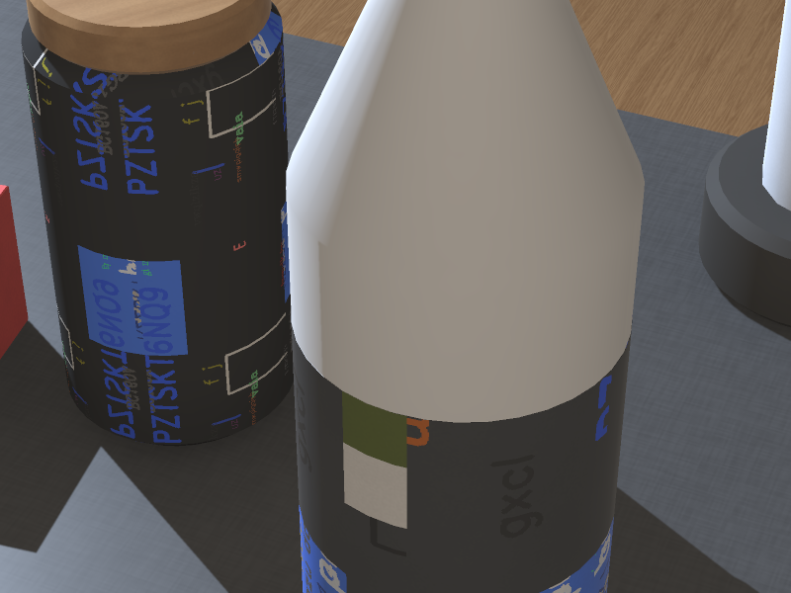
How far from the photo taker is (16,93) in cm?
79.1

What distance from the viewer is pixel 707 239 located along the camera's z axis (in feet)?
2.252

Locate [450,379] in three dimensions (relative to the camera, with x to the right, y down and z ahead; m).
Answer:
(0.011, 0.017, 0.403)

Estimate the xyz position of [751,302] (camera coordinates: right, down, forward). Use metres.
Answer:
(0.122, 0.002, 0.673)

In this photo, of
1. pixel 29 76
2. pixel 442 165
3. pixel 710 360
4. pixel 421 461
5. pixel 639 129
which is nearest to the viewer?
pixel 442 165

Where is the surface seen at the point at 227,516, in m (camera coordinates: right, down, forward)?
(-0.051, 0.067, 0.601)

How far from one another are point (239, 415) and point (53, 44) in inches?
5.45

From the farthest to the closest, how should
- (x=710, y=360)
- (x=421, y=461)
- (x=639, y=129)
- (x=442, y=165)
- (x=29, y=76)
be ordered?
(x=639, y=129)
(x=710, y=360)
(x=29, y=76)
(x=421, y=461)
(x=442, y=165)

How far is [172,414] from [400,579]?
184 millimetres

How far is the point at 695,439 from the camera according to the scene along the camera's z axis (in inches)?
24.75

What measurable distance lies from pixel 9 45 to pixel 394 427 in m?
0.456

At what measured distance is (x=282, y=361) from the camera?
0.626 m

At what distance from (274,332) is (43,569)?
3.98 inches

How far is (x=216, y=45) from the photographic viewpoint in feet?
1.773

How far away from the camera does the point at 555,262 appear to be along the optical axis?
15.38 inches

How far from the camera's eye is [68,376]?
2.068ft

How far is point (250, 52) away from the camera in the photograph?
553mm

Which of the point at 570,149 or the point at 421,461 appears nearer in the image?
the point at 570,149

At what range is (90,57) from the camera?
53.8 cm

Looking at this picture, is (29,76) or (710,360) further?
(710,360)

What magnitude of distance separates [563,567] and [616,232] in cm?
8.9

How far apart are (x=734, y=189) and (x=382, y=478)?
0.946 feet
